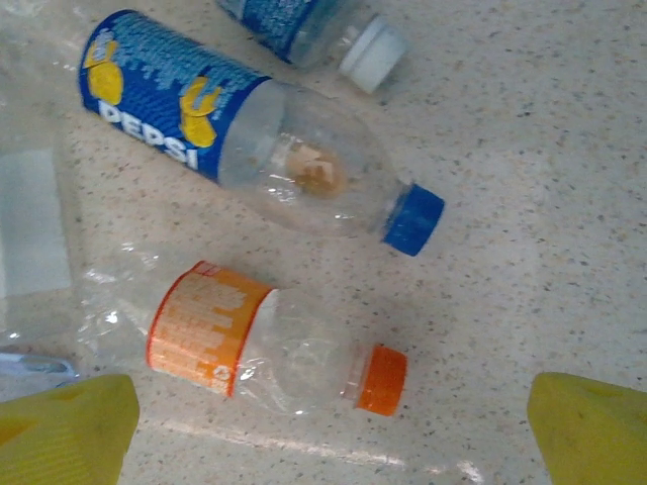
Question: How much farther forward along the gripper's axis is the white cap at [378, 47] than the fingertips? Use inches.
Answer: 5.4 inches

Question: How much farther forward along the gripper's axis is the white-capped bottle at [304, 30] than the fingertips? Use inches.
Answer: 5.2 inches

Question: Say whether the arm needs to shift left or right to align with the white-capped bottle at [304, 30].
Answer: Left

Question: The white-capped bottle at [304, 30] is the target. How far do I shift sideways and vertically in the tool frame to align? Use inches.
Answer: Left 0.4 inches; up 3.2 inches

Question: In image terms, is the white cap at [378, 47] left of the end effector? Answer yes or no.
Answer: No

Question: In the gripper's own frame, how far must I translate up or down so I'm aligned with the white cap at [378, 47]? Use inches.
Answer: Up 2.9 inches

